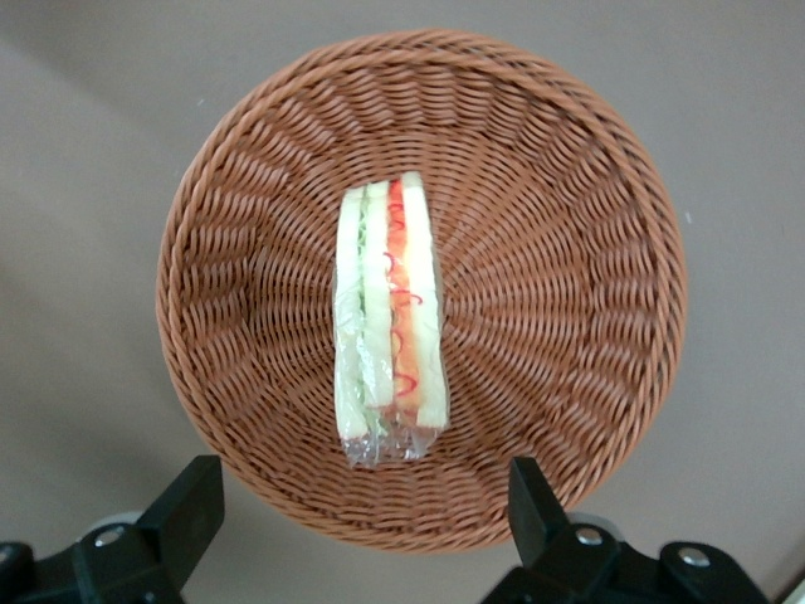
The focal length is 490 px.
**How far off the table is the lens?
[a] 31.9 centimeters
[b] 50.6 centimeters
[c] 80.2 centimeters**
a

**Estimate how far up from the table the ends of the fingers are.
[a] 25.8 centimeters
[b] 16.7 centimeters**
b

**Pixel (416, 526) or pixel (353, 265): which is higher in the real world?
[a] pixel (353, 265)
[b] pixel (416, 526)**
a

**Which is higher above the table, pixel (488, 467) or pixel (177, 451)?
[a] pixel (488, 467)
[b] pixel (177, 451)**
a

